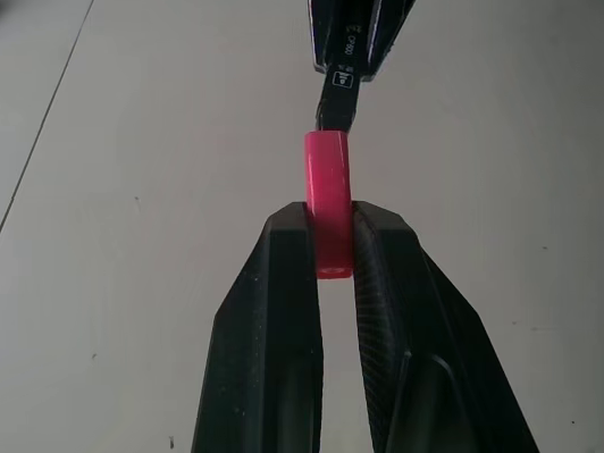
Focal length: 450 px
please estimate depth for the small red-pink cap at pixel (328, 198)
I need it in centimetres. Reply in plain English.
From the viewpoint of this photo, the small red-pink cap at pixel (328, 198) is 9.5 cm away.
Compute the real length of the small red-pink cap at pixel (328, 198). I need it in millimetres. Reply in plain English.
The longest visible dimension of the small red-pink cap at pixel (328, 198) is 32 mm.
